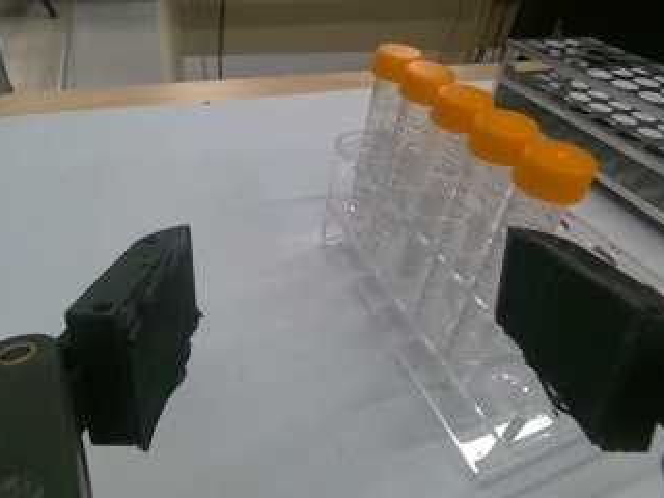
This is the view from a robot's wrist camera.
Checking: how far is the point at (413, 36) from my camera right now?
1.677 m or so.
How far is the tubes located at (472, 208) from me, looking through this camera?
It's 0.169 m away.
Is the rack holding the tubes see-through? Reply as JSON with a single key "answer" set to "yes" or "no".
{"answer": "yes"}
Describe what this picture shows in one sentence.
A gripper with two dark jaws is open over a pale tabletop, near a clear rack holding a row of capped plastic tubes, with another rack behind it.
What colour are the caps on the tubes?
The caps on the tubes are orange.
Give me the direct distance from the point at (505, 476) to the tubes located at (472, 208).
roughly 0.110 m
